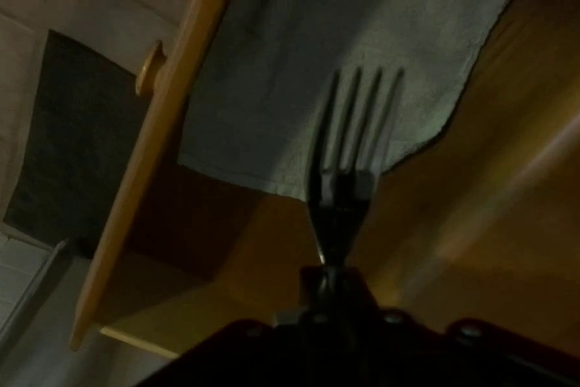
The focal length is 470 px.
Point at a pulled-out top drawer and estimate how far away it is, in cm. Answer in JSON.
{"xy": [124, 194], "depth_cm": 35.8}
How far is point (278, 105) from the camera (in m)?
0.442
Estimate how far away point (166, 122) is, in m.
0.318
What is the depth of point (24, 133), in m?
1.208
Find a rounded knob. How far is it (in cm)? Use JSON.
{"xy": [149, 68], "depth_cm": 35.5}
